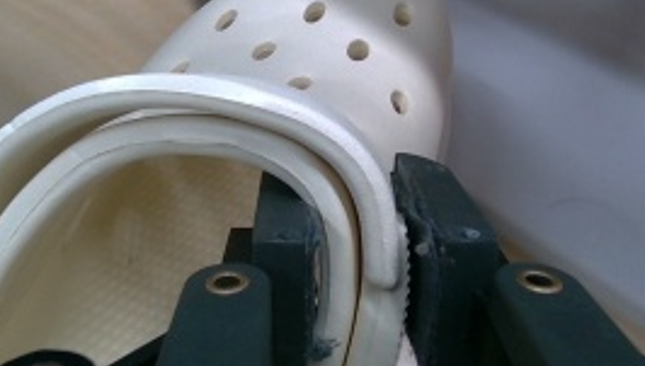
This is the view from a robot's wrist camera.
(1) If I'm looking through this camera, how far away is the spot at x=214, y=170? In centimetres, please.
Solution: Depth: 13.5 centimetres.
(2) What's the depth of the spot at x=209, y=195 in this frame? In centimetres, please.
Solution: It's 13.7 centimetres away.
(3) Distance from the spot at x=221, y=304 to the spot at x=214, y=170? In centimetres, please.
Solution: The distance is about 7.3 centimetres.
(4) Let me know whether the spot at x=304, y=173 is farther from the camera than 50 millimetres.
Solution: yes
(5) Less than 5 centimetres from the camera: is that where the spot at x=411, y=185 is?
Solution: no
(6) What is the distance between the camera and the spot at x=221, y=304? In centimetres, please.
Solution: I'd say 6.6 centimetres.
